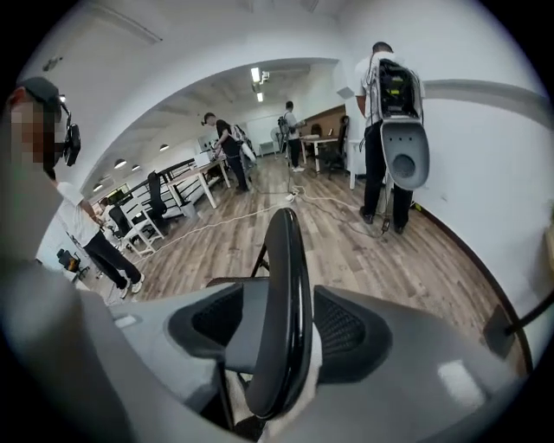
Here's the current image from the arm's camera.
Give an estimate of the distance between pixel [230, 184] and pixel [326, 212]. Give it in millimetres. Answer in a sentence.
Pixel [230, 184] and pixel [326, 212] sit about 2915 mm from each other.
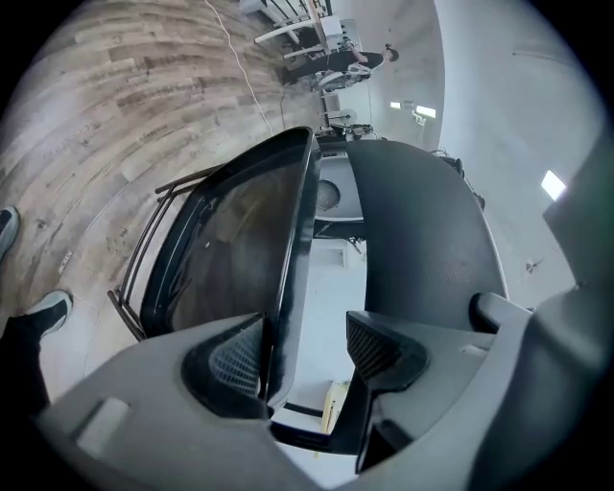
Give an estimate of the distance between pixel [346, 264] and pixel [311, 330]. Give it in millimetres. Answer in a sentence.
Pixel [346, 264] and pixel [311, 330] sit about 1056 mm from each other.
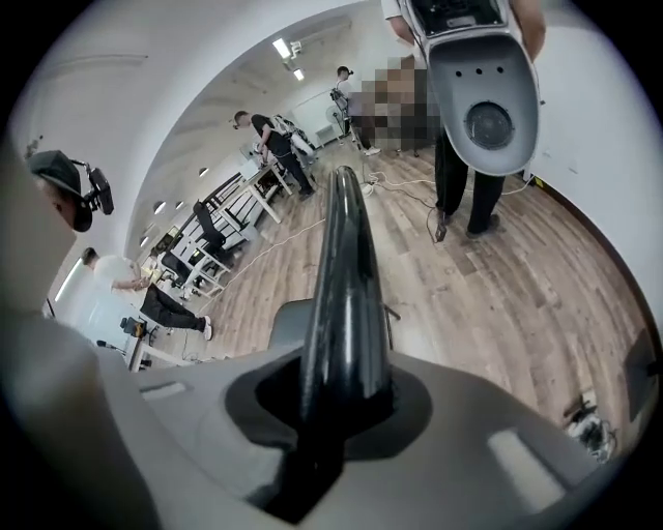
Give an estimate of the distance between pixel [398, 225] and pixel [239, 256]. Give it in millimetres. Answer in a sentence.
Pixel [398, 225] and pixel [239, 256] sit about 2400 mm from each other.
